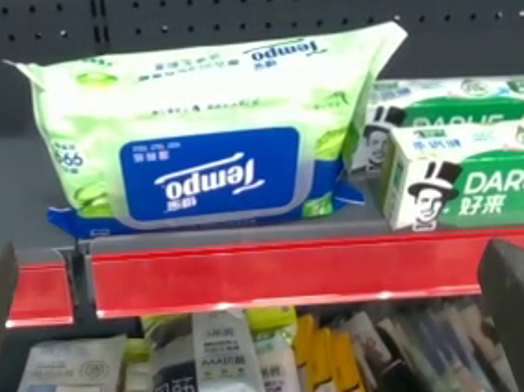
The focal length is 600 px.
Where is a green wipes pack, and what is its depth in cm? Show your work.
Location: (202, 134)
Opposite edges: (50, 154), (362, 118)
Apparent size = sqrt((362 - 50)**2 + (154 - 118)**2) = 314 px
Actual size ~ 17.6 cm
Depth = focal length * actual size / apparent size = 600 * 17.6 / 314 = 33.6 cm
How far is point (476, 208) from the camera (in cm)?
37.1
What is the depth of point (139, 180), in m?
0.339
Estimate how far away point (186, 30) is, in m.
0.561
